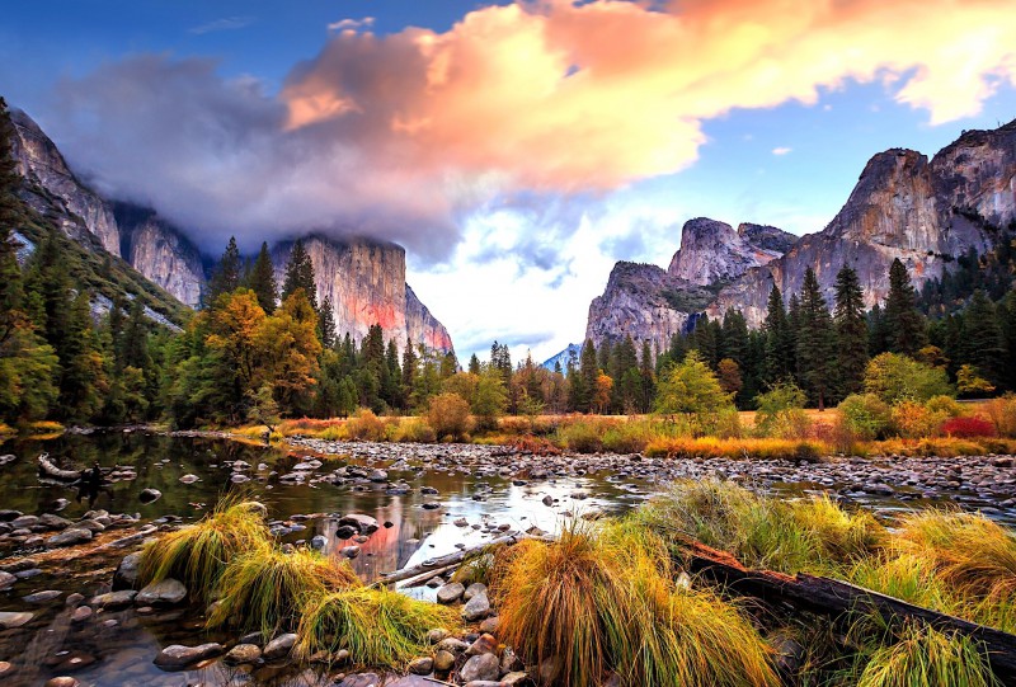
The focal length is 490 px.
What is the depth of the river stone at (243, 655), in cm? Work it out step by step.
Edges: (225, 655), (262, 653)
Actual size ≈ 33.4 cm
Apparent size = √((262 - 225)² + (655 - 653)²) = 37 px
Distance = focal length · actual size / apparent size = 490 · 33.4 / 37 = 442.3 cm
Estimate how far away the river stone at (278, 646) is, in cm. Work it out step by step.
Edges: (263, 656), (297, 636)
Actual size ≈ 36.8 cm
Apparent size = √((297 - 263)² + (656 - 636)²) = 39 px
Distance = focal length · actual size / apparent size = 490 · 36.8 / 39 = 462.4 cm
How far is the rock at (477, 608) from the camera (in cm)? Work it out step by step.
Edges: (476, 593), (476, 620)
Actual size ≈ 29.8 cm
Apparent size = 620 - 593 = 27 px
Distance = focal length · actual size / apparent size = 490 · 29.8 / 27 = 540.8 cm
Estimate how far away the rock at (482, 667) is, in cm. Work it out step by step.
Edges: (459, 671), (499, 671)
Actual size ≈ 32.5 cm
Apparent size = 499 - 459 = 40 px
Distance = focal length · actual size / apparent size = 490 · 32.5 / 40 = 398.1 cm
